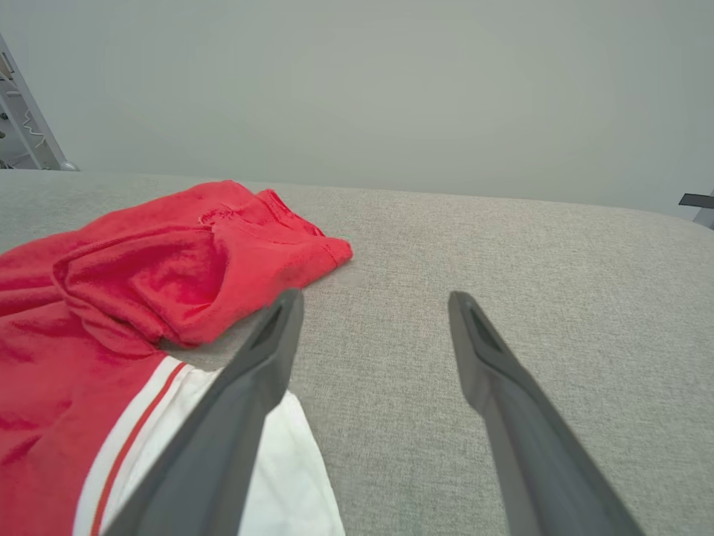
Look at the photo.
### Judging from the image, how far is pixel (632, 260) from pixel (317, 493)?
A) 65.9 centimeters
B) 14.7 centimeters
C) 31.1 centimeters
C)

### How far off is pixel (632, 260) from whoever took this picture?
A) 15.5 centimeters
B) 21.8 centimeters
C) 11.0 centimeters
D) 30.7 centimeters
D)

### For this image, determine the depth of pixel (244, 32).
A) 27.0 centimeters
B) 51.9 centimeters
B)

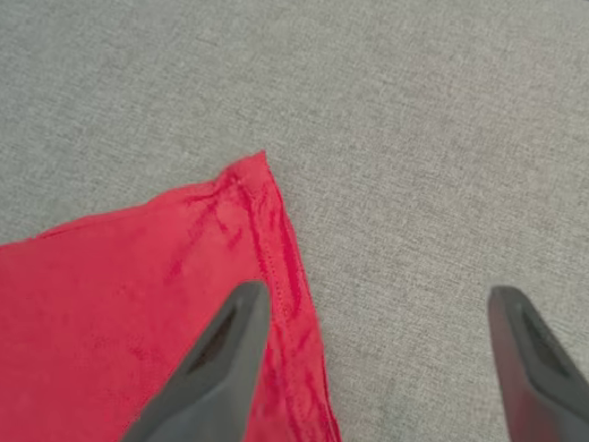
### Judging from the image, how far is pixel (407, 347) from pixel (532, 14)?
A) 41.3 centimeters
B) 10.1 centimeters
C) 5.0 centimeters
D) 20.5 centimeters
D)

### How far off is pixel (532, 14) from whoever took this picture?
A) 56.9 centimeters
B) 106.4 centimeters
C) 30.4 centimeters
C)

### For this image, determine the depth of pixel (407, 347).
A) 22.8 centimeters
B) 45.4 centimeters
A)

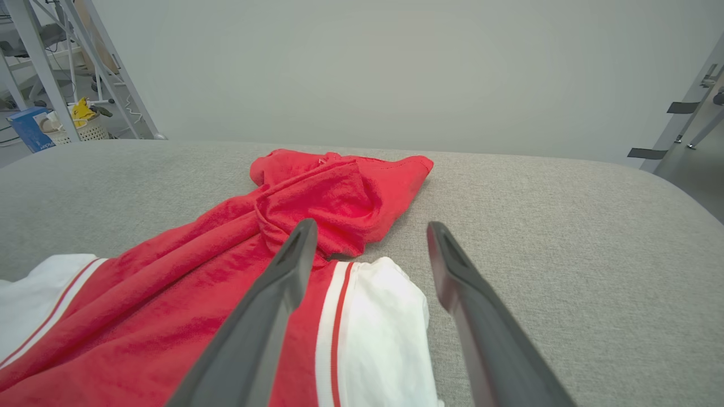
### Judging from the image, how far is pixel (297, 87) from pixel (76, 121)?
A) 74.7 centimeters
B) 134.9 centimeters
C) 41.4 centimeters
B)

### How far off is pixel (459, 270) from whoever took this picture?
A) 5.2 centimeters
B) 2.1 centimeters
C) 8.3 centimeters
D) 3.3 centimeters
C)

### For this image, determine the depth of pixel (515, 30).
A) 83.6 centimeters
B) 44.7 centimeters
B)

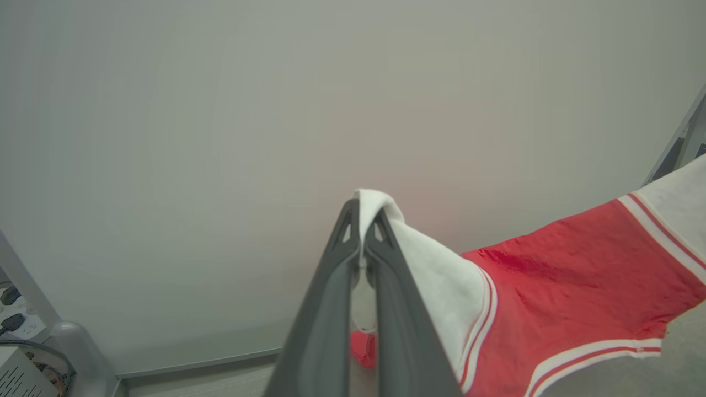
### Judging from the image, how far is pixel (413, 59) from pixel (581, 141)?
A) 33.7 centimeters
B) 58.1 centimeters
A)

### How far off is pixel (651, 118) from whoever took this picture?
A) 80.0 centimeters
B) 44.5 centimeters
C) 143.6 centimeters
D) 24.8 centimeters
B)

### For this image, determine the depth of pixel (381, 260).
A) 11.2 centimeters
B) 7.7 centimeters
B)

